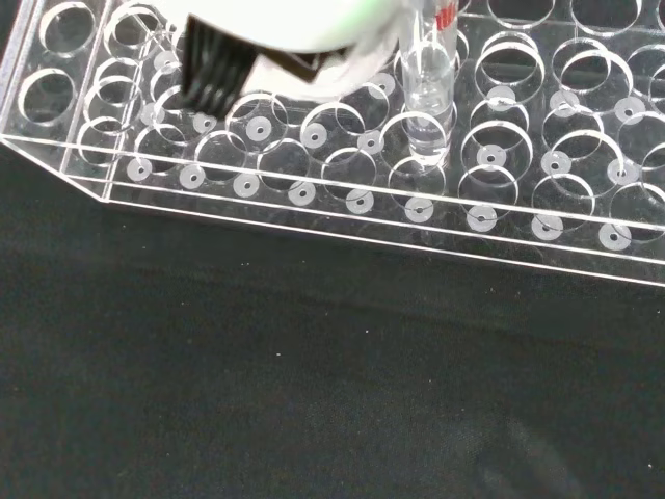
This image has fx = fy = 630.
camera range to the spot at <40, 42>:
8.4 in
the rack at <342, 187> distance from viewpoint:
10.0 in
camera range to the spot at <280, 451>:
9.4 in
the spot at <531, 109> distance from the rack at <342, 187>:
3.1 in
